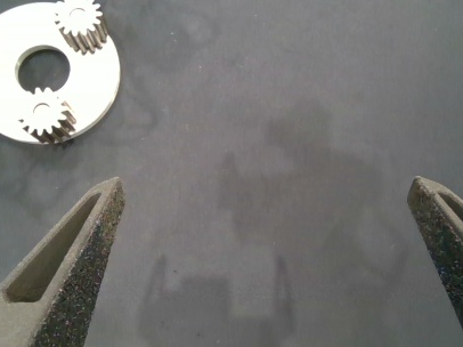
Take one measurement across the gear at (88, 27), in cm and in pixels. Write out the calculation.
Actual size ≈ 4.0 cm
Edges: (58, 27), (106, 27)
Size in pixels = 106 − 58 = 48 px
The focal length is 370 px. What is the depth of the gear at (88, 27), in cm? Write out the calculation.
Depth = focal length × actual size ÷ size in pixels = 370 × 4.0 ÷ 48 = 30.8 cm
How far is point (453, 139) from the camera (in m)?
0.363
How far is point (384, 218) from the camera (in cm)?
34.5
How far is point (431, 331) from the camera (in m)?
0.331
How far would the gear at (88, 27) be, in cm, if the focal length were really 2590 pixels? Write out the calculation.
Depth = focal length × actual size ÷ size in pixels = 2590 × 4.0 ÷ 48 = 215.8 cm
